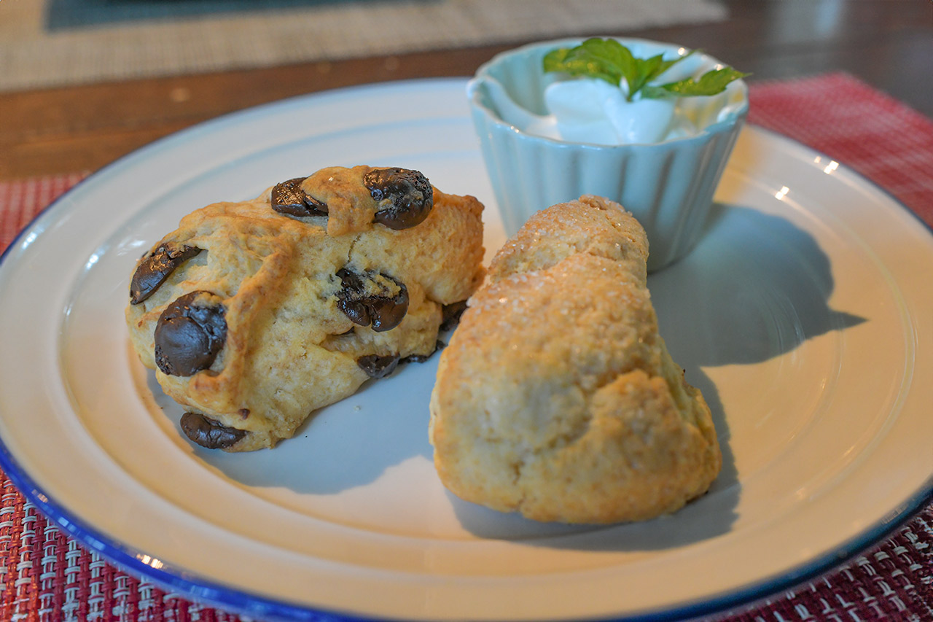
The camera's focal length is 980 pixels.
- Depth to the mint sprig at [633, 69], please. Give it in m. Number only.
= 0.251
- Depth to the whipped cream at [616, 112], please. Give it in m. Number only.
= 0.252
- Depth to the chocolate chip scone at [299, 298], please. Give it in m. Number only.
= 0.207
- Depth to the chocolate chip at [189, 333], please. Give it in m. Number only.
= 0.194
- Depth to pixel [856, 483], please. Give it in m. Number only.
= 0.184
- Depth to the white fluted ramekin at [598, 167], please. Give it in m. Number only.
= 0.244
